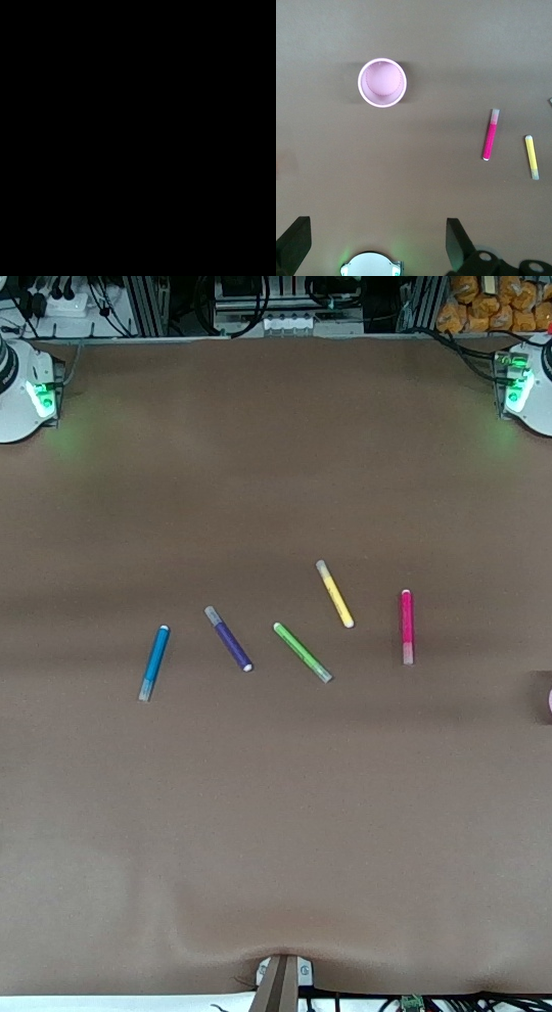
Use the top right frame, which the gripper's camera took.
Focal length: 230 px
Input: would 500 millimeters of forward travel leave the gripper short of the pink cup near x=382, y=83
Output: no
